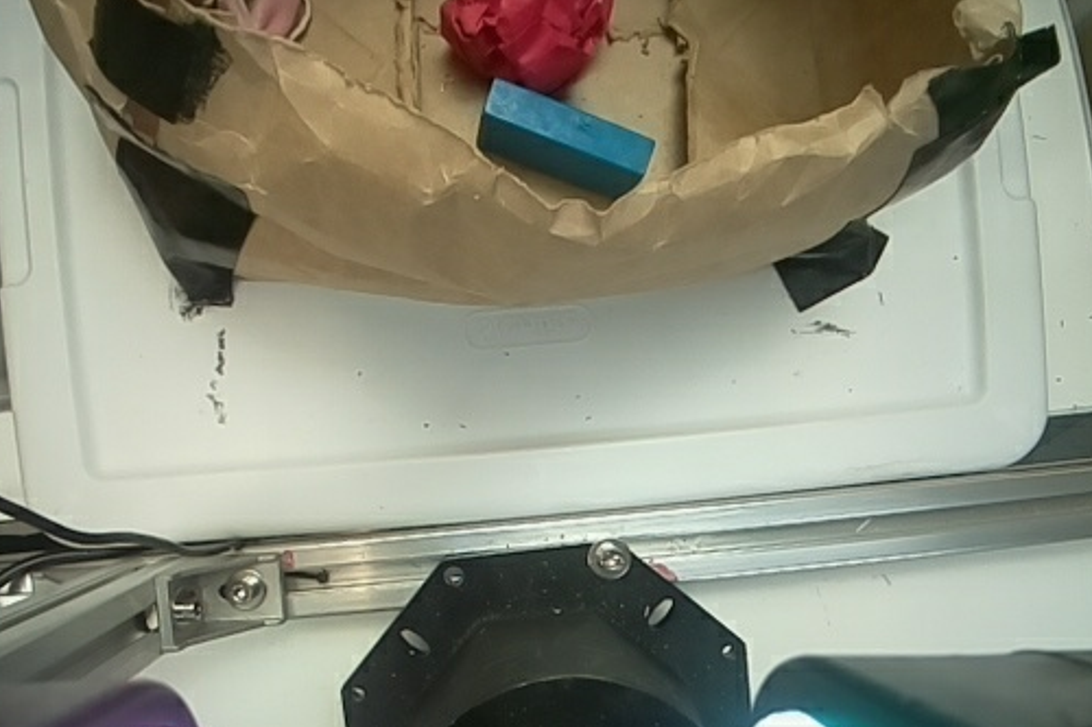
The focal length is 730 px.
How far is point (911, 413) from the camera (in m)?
0.28
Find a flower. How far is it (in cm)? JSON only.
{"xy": [531, 7], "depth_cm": 24.1}
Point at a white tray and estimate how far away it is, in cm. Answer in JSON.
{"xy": [514, 398], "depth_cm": 28.4}
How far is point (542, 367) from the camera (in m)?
0.28
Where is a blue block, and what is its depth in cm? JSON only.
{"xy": [566, 136], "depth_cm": 25.4}
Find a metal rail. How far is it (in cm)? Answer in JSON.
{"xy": [708, 540], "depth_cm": 28.0}
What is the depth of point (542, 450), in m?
0.28
